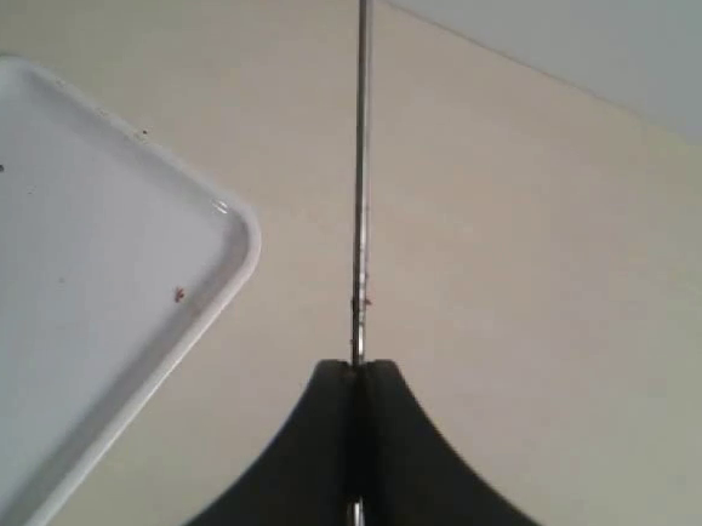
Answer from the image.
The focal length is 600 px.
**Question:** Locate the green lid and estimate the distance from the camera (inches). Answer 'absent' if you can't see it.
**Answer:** absent

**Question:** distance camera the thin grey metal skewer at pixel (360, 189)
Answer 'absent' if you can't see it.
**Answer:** About 12.6 inches

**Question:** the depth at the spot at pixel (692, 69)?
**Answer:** About 11.9 inches

